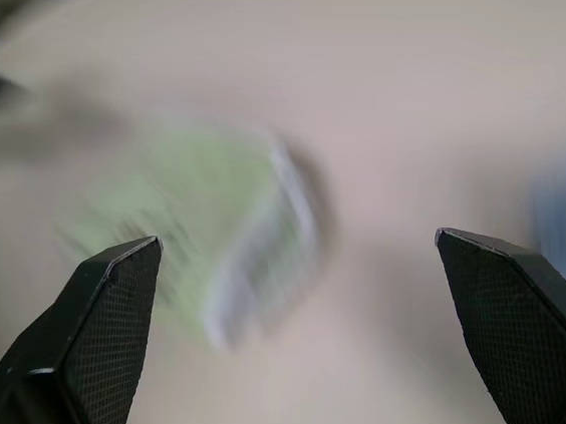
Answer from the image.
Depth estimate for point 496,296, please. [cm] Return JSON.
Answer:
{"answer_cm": 7.7}
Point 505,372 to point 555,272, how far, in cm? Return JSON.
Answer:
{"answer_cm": 2.1}
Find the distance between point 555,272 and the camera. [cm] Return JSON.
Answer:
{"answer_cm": 7.3}
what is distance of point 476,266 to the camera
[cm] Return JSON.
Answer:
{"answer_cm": 8.5}
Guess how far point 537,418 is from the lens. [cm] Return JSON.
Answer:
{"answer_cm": 6.6}
